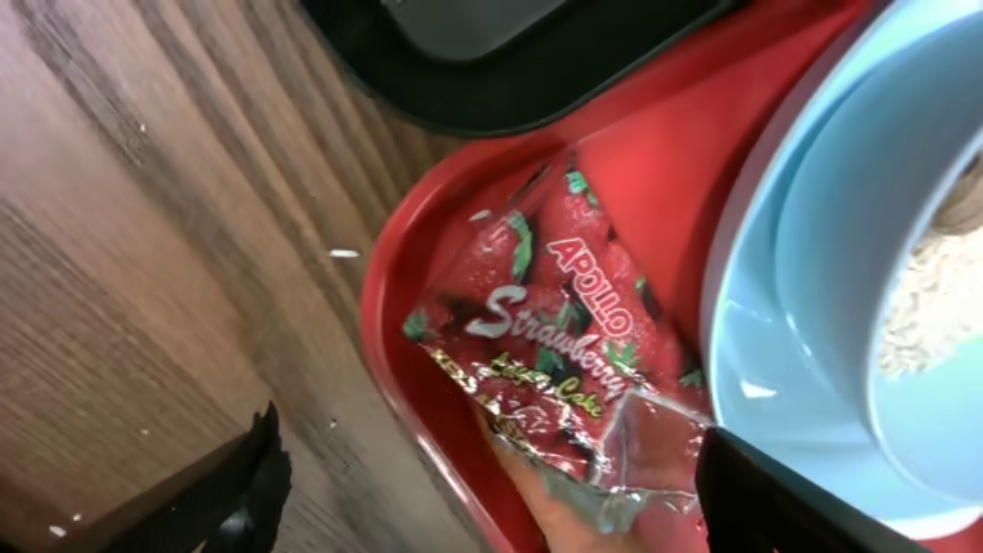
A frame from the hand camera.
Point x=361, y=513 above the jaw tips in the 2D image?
No.
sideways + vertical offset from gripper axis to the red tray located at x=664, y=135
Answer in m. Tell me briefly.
Move the gripper 0.045m to the right and 0.049m up.
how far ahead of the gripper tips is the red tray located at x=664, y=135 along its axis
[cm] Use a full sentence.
Projected onto the approach axis, the distance from the fingertips to the red tray located at x=664, y=135 comes to 6.0cm.
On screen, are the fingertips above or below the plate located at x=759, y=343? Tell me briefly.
In the image, the fingertips are below the plate located at x=759, y=343.
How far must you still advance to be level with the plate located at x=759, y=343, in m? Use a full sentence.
Along where the gripper points, the separation between its tips and the plate located at x=759, y=343 is 0.055m.
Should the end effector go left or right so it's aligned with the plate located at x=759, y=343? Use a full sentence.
The plate located at x=759, y=343 is positioned to the gripper's right.
